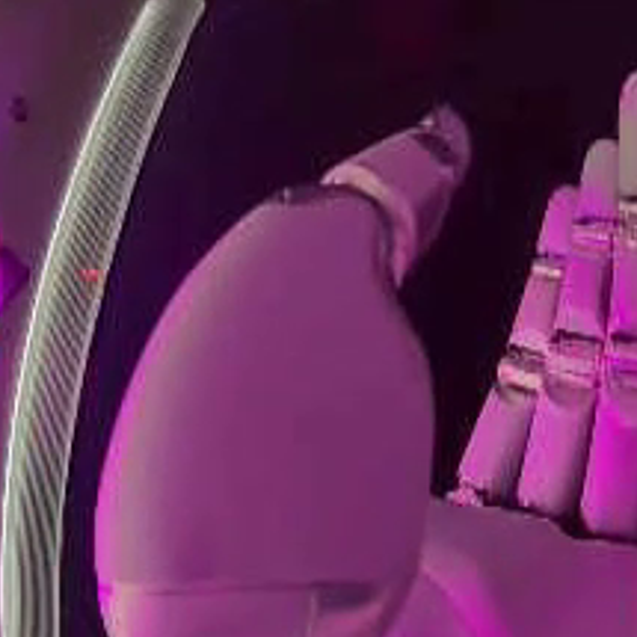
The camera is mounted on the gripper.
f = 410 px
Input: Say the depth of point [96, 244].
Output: The depth is 1.37 meters.
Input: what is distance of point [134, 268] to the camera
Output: Somewhere near 1.30 meters.
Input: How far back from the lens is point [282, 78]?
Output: 1.07 meters.
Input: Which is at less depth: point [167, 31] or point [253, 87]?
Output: The closer one is point [253, 87].
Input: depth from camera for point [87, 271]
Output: 1.36 meters.
